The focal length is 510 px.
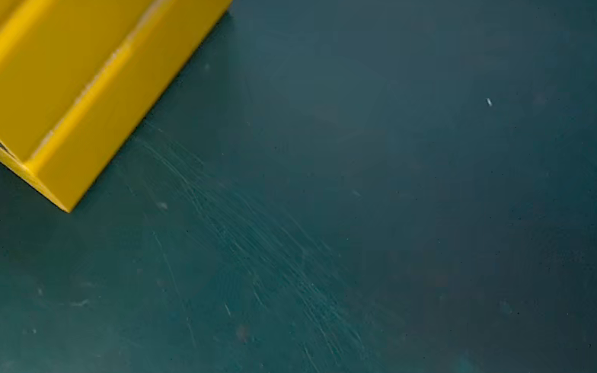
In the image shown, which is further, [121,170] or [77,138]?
[121,170]

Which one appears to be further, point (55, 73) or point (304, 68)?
point (304, 68)

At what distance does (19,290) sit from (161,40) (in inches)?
7.37

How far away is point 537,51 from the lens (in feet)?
1.437

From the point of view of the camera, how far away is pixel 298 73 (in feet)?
1.360

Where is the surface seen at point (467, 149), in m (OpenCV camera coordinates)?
(0.116, -0.021, 0.400)

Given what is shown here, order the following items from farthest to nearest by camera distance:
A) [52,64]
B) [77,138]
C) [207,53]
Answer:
[207,53] > [77,138] > [52,64]

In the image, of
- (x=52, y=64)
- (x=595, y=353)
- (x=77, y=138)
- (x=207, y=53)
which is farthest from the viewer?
(x=207, y=53)

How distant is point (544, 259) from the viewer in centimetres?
37.1

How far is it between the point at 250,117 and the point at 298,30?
81 mm

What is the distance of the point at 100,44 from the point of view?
0.963ft

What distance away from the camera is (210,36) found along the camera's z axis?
1.385 ft

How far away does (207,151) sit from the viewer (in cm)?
38.1

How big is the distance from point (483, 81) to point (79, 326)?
33.8 cm

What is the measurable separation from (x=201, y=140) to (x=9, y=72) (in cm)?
16.3

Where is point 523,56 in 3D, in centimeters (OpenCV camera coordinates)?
(16.1, -8.5, 43.5)

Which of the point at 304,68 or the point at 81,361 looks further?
the point at 304,68

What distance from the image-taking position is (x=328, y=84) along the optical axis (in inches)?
16.25

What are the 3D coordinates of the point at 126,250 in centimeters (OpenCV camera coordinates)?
(-12.2, 4.1, 34.4)

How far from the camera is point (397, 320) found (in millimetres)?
344

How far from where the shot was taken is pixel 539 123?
1.356ft

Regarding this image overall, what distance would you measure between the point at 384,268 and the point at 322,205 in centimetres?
5.9

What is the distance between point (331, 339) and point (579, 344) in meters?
0.156
